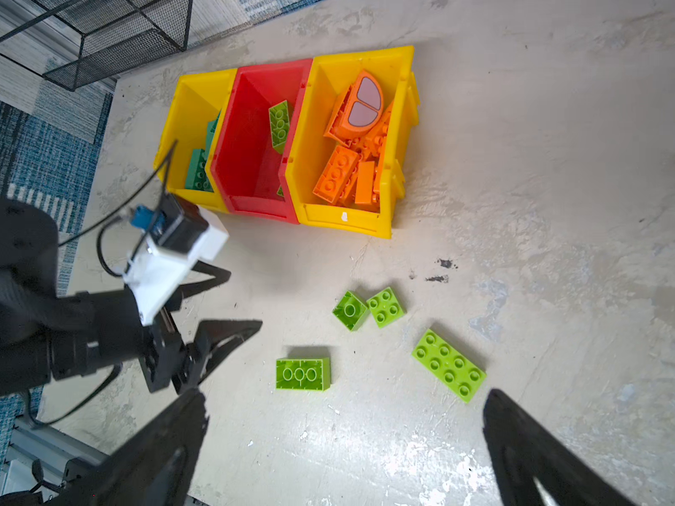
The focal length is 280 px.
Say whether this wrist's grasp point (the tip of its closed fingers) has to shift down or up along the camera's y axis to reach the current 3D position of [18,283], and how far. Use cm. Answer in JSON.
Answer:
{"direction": "up", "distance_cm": 3.5}

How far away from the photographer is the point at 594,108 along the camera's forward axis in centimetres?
27.8

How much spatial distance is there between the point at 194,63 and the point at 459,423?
71.3 cm

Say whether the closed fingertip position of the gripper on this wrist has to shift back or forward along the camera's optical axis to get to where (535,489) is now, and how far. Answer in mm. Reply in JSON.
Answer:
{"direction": "back", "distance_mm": 17}

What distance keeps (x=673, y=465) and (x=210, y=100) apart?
64.0cm

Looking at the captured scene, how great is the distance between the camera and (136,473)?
0.07 metres

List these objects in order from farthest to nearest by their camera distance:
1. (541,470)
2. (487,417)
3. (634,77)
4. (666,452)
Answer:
(634,77) > (666,452) > (487,417) > (541,470)

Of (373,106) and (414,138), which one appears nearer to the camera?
(373,106)

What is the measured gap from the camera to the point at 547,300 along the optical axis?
0.877ft

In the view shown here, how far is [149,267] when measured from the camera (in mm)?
223

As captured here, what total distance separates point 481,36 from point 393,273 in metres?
0.29

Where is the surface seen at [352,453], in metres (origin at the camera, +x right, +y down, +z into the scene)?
(0.017, 0.207, 0.317)

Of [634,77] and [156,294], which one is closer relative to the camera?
[156,294]

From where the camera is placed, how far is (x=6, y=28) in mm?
575

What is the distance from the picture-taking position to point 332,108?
0.36 meters

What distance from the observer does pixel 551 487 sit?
6.5cm

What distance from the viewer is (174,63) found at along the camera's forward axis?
59.8 cm

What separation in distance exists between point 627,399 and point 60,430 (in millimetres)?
828

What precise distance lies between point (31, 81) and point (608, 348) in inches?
40.69

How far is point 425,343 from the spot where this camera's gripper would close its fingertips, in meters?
0.21

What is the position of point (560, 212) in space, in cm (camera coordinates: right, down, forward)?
(22.0, -3.7, 27.5)

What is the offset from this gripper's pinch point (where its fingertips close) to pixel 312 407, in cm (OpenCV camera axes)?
(-3.0, 12.4, 24.9)

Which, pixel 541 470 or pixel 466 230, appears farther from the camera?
pixel 466 230

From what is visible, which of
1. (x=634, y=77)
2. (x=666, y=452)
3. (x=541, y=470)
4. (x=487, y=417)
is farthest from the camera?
(x=634, y=77)

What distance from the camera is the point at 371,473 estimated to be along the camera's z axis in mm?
305

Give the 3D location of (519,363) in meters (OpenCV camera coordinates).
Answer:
(0.173, 0.098, 0.268)

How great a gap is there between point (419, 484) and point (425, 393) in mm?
81
